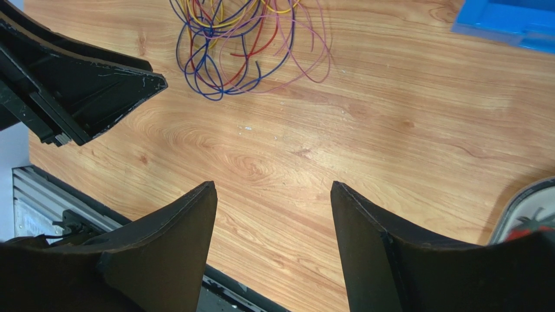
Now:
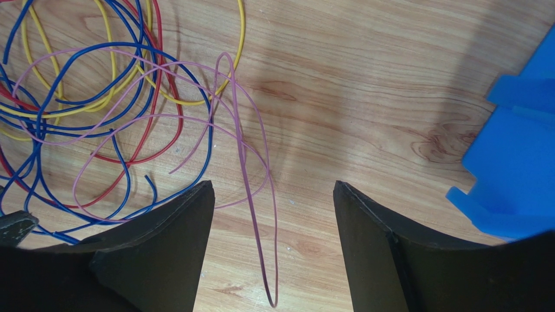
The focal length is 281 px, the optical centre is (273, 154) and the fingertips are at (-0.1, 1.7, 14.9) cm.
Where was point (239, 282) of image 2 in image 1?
[308, 145]
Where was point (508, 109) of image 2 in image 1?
out of view
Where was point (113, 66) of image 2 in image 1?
out of view
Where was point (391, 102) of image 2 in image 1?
out of view
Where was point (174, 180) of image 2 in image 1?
[270, 64]
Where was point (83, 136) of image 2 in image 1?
[227, 37]
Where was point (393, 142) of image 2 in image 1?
[414, 13]
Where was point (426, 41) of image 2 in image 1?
out of view
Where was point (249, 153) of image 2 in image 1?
[315, 38]
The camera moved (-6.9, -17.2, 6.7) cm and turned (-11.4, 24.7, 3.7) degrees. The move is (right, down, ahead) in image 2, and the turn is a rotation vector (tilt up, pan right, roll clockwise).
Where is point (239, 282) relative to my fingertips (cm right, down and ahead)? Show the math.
Match in image 1: (308, 145)
Lens distortion: small
Without the rotation = (308, 145) rotated by (11.4, -24.7, -3.7) degrees = (180, 87)
Disparity in y = 87 - 282 = -195 px
Pixels from centre = 87 - 154 = -67 px
Depth = (focal length · move down - pixels from centre · move ahead) / disparity = (281 · (-17.2) - (-67) · 6.7) / (-195) = (-4833.2 - (-448.9)) / (-195) = -4384.3 / (-195) = 22.5 cm
Right of the camera = (x - centre x) · depth / focal length = (239 - 273) · 22.5 / 281 = -2.7 cm
Down from the camera = (y - centre y) · depth / focal length = (282 - 154) · 22.5 / 281 = 10.2 cm
Offset = (right, down, depth) - fingertips = (-2.7, 10.2, 22.5) - (-0.1, 1.7, 14.9) = (-2.6, 8.5, 7.6) cm
Between the fingers? no
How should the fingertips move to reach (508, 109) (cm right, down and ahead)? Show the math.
Match in image 1: out of view, so can't triangulate
Depth by eye ≈ 15.4 cm
Right of the camera ≈ 13.1 cm
Down from the camera ≈ -2.5 cm
Offset = (right, down, depth) - fingertips = (13.1, -2.5, 15.4) - (-0.1, 1.7, 14.9) = (13.2, -4.2, 0.5) cm
Between the fingers? no
